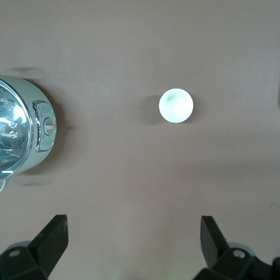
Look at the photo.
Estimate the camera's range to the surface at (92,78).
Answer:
Around 59.8 cm.
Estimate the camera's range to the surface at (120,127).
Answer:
Around 61.0 cm.
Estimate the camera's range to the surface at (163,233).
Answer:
Around 64.3 cm.
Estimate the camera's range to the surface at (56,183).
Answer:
Around 64.6 cm.
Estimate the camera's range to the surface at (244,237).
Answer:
Around 62.6 cm.
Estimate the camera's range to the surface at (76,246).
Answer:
Around 66.9 cm.
